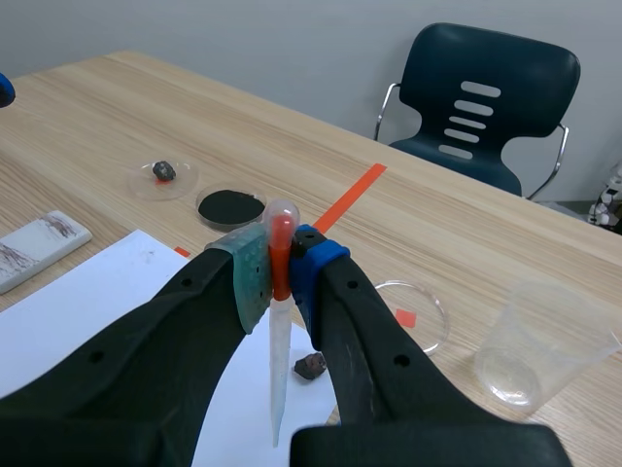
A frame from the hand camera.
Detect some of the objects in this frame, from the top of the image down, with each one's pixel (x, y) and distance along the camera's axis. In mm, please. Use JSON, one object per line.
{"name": "dark green chair", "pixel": [474, 90], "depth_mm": 1085}
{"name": "dark rock", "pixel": [163, 170], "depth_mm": 504}
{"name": "clear petri dish", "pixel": [143, 183], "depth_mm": 511}
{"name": "clear petri dish", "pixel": [224, 207], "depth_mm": 486}
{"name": "clear petri dish", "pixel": [418, 311], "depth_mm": 401}
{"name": "white paper sheet", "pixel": [37, 333], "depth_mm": 340}
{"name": "clear plastic beaker", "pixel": [546, 335], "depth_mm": 330}
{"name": "dark rock", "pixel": [311, 367], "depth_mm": 325}

